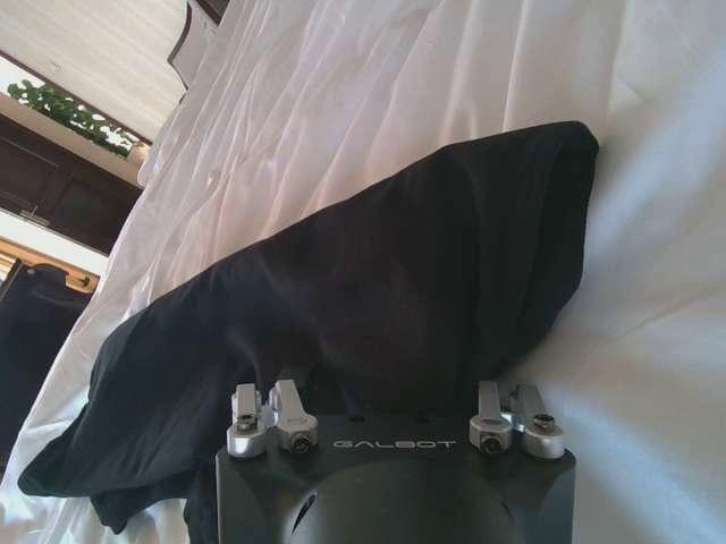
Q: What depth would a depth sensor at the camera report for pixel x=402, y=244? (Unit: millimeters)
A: 204
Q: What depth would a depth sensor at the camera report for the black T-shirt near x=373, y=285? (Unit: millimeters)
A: 210
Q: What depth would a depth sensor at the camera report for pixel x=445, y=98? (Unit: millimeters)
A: 265
